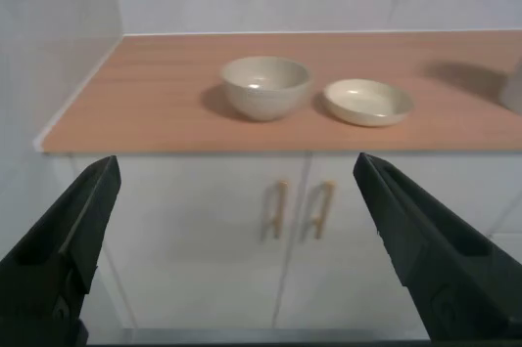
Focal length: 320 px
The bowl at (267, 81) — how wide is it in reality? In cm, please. I'd put it at 12.3 cm.
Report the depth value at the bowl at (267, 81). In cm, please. It's about 56.5 cm away.
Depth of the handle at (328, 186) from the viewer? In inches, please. 21.4 in.
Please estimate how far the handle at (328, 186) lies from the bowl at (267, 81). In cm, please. I get 21.2 cm.
